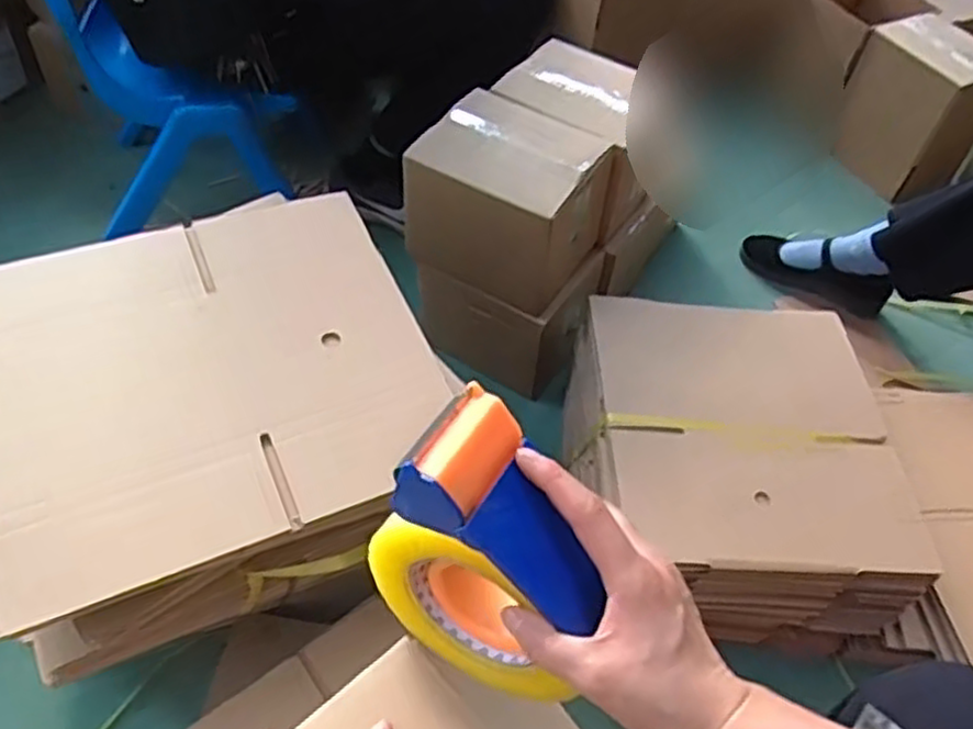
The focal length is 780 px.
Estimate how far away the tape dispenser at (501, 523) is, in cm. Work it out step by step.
Endpoints: (424, 431), (568, 700)
Physical size ≈ 15.4 cm
Size in the image = √((568 - 424)² + (700 - 431)²) = 305 px
Depth = focal length × physical size / size in the image = 780 × 15.4 / 305 = 39.4 cm
